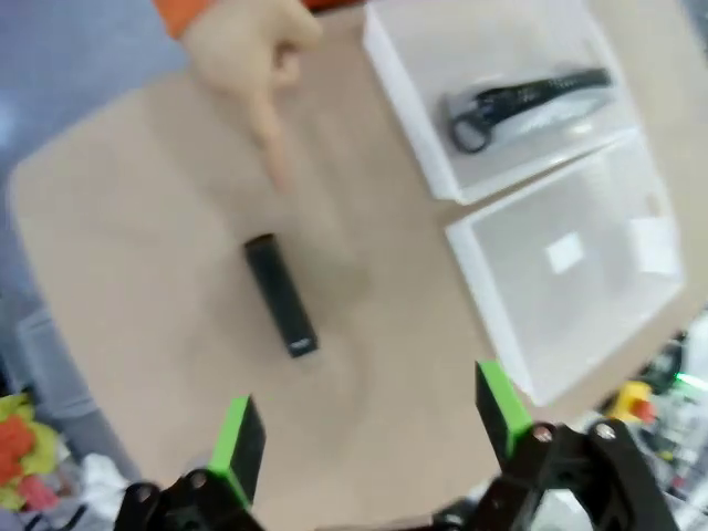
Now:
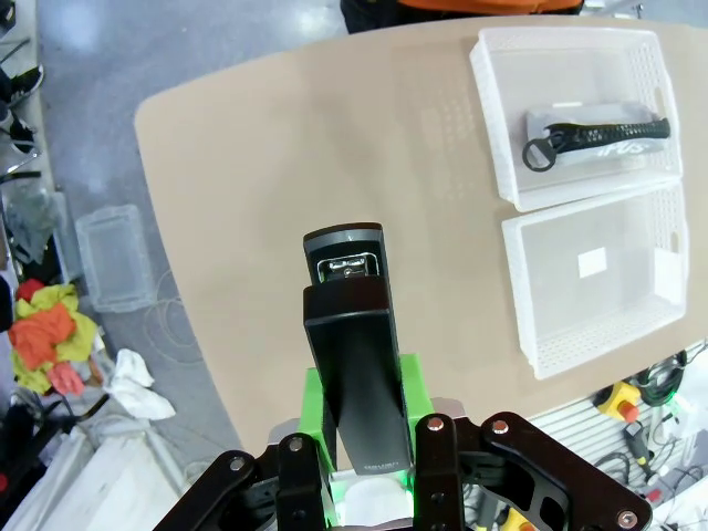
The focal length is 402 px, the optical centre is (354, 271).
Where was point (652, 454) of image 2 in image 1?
[674, 444]
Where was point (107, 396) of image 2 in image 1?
[84, 505]
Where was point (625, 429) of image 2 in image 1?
[641, 429]
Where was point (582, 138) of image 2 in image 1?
[514, 100]
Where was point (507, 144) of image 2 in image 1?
[429, 128]
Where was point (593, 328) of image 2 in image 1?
[584, 328]
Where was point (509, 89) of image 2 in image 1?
[419, 72]
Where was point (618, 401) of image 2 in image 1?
[628, 401]
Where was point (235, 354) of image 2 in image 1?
[162, 449]
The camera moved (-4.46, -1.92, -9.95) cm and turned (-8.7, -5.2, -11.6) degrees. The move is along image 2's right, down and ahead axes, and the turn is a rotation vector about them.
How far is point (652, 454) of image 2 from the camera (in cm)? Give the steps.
Same point in image 1: (674, 444)
Lens distortion: too large to triangulate
Depth ≈ 76.5 cm
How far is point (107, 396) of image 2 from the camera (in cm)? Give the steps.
Same point in image 1: (84, 505)
Lens distortion: too large to triangulate
Depth ≈ 149.8 cm
